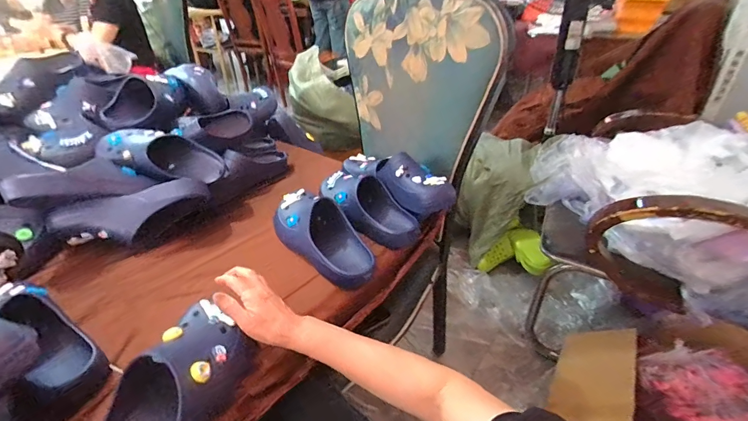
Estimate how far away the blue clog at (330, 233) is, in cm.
71.8
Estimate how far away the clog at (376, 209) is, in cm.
79.7
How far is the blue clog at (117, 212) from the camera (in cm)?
75.0
